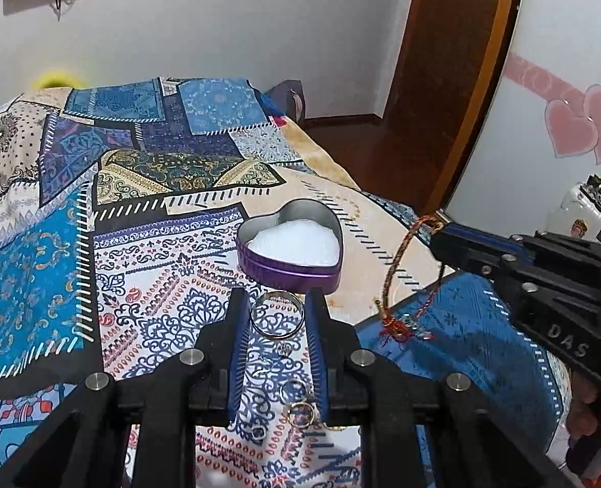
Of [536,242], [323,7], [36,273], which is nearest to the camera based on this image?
[536,242]

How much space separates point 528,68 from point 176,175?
1.171m

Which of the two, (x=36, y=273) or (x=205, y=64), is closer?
(x=36, y=273)

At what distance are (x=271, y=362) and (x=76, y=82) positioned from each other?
4.667ft

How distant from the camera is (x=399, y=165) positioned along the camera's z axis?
1.834 metres

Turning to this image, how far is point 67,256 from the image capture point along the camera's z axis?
245 mm

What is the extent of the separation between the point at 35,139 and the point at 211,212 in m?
0.397

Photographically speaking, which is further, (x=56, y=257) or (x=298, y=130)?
(x=298, y=130)

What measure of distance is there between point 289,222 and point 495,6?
1824 mm

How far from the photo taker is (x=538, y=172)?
0.864 m

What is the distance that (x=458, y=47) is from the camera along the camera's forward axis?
55.50 inches

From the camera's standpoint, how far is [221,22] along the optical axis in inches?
45.92

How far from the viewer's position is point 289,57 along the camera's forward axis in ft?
4.950

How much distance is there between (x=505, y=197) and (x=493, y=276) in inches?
45.27

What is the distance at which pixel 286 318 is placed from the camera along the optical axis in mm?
249

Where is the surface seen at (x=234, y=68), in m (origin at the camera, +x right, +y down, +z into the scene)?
(-0.322, -0.881, 1.382)

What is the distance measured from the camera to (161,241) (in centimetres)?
29.5

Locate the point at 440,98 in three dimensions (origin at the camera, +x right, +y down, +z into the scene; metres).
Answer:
(0.882, -0.871, 1.659)

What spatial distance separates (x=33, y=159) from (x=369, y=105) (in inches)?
86.09

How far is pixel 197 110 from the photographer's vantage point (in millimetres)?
672

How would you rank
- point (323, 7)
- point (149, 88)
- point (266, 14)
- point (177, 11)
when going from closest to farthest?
point (149, 88) < point (177, 11) < point (266, 14) < point (323, 7)

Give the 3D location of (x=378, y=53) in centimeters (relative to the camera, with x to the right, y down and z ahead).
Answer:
(55.6, -127.6, 181.6)

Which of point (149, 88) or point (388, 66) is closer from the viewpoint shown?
point (149, 88)
